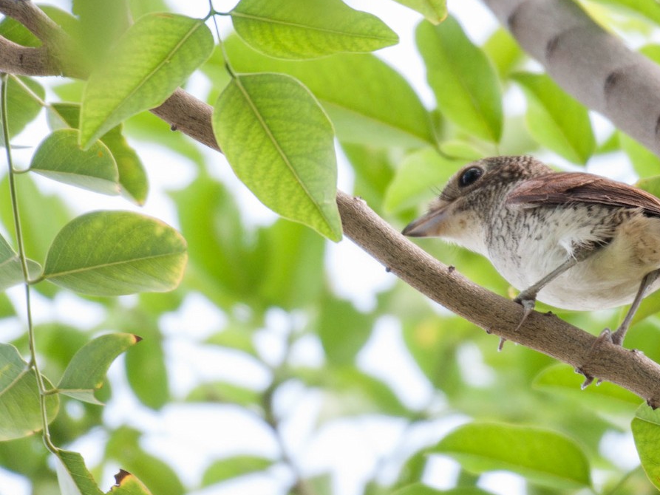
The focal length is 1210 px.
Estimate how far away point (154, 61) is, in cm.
36.0
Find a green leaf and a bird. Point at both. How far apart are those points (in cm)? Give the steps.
Green leaf: at (349, 94), depth: about 50.7 cm
Bird: at (562, 233), depth: about 48.7 cm
Difference in the image plane: about 10.5 cm
Depth difference = 50.7 - 48.7 = 2.0 cm
Straight-line distance = sqrt(difference in the image plane^2 + depth difference^2) = sqrt(10.5^2 + 2.0^2) = 10.7 cm
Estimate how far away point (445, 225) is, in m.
0.560
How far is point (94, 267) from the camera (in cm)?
41.4
